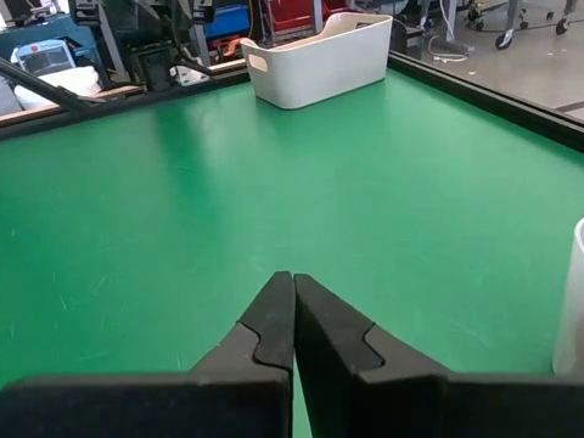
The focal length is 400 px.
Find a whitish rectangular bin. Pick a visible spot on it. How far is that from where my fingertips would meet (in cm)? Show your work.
Where the fingertips would meet: pixel (294, 288), depth ~ 10.9 cm
Whitish rectangular bin: pixel (302, 72), depth ~ 51.1 cm
Ahead = object depth - fingertip depth = 51.1 - 10.9 = 40.2 cm
Right of the fingertips ~ 4.9 cm
Down from the fingertips ~ -21.2 cm
Total distance = sqrt(ahead**2 + right**2 + down**2) = sqrt(40.2**2 + 4.9**2 + (-21.2)**2) = 45.7 cm
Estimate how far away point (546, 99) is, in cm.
209.7
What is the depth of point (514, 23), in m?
2.915
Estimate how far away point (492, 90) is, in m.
0.443
